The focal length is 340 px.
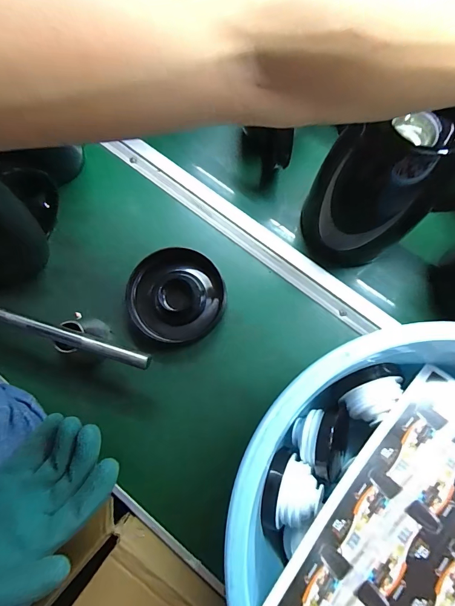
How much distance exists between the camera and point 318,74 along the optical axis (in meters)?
0.180

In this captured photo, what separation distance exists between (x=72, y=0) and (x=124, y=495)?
1.455ft

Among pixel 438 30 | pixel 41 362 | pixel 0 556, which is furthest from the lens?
pixel 41 362

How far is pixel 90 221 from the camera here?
0.479 metres

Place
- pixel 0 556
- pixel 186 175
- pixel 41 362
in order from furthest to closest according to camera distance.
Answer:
pixel 186 175 > pixel 41 362 > pixel 0 556

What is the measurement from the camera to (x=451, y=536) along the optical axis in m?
0.295

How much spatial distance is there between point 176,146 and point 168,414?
382 millimetres

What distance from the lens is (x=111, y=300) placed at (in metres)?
0.460

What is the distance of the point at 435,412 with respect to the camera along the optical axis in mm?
336

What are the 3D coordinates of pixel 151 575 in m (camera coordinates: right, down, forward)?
(-0.081, 0.292, 0.362)

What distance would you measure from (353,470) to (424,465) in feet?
0.217

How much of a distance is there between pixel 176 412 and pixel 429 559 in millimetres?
292

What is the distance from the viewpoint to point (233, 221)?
465 mm

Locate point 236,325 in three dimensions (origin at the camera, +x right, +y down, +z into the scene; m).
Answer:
(0.011, 0.029, 0.436)

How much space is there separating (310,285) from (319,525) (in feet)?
0.880

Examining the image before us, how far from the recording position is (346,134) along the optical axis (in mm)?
326

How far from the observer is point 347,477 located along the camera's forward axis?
31.6 centimetres

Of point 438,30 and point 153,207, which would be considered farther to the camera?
point 153,207

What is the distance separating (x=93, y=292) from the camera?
46.2 centimetres

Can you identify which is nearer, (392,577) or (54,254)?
(392,577)

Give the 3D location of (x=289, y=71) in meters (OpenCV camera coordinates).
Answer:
(0.032, -0.120, 0.175)

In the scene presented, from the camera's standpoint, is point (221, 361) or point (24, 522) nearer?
point (24, 522)

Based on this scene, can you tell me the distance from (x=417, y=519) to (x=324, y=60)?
36.2 cm
